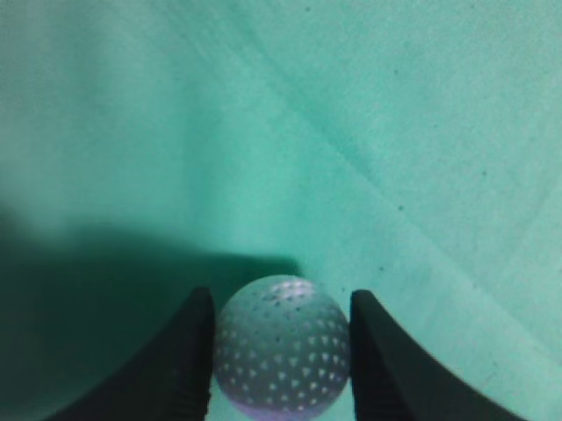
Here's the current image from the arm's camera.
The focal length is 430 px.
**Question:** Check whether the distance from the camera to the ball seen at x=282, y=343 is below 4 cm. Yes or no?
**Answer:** No

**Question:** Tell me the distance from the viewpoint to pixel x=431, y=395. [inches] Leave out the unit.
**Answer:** 3

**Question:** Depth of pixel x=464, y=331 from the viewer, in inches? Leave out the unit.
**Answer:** 6

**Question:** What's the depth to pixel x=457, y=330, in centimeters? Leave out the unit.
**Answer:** 15

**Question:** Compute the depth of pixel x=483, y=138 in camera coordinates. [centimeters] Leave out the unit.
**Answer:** 14

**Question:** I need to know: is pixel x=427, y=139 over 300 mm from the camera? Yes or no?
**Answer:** No

